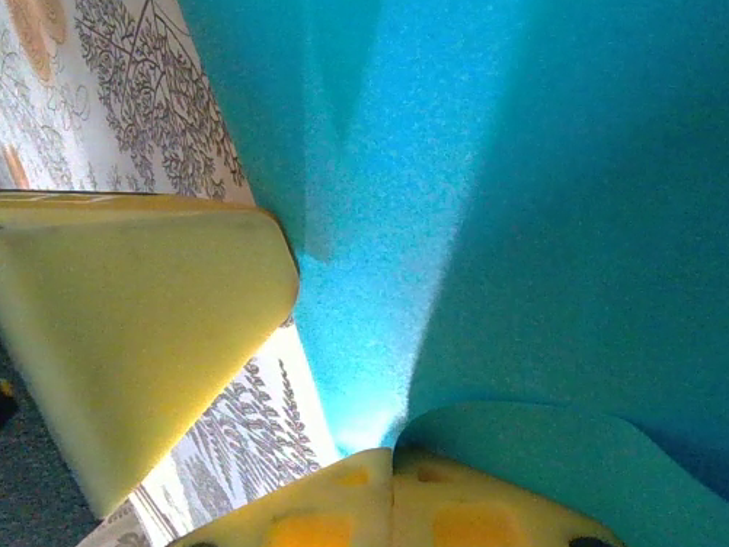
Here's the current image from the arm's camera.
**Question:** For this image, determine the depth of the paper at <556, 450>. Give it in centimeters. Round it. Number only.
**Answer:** 7

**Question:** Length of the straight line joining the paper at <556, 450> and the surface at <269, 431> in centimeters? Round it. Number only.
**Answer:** 10

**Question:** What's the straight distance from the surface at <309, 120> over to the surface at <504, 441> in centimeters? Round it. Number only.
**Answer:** 5

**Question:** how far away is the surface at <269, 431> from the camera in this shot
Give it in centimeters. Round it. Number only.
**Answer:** 15

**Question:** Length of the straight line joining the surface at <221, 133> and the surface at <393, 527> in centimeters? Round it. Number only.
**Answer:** 7

